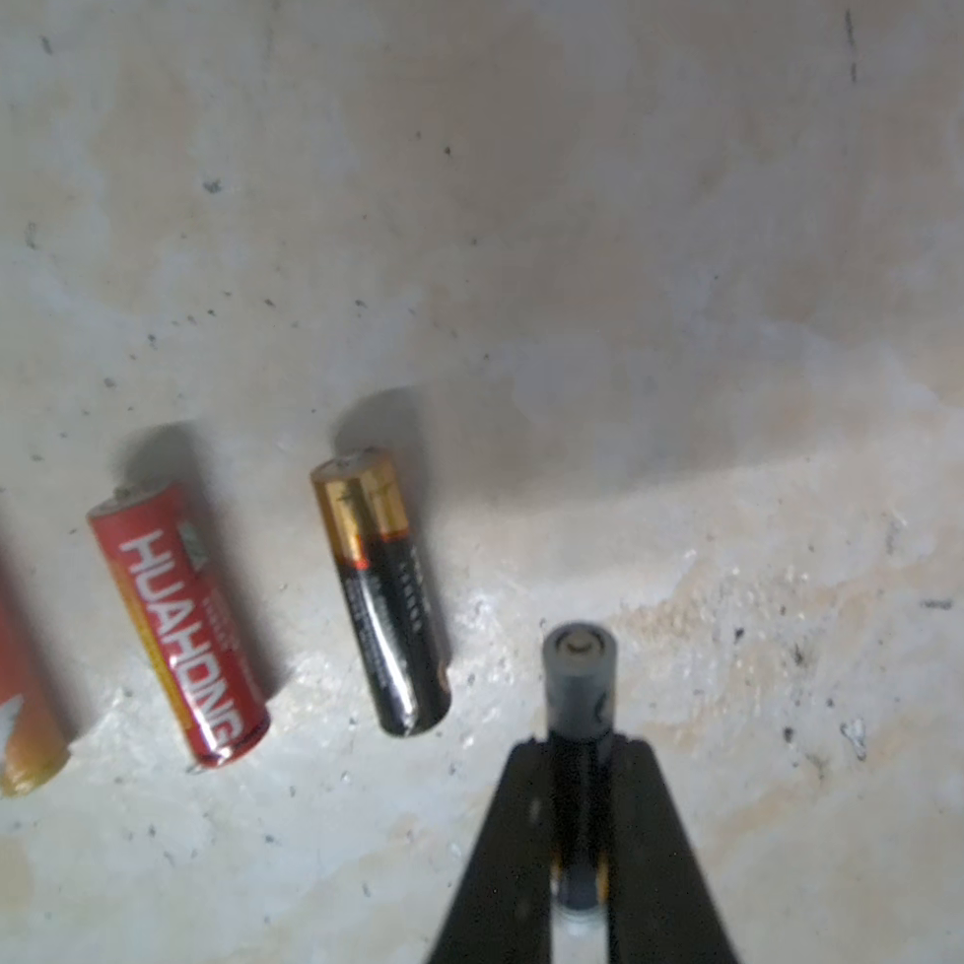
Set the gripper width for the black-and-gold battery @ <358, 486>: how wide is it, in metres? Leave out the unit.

0.013

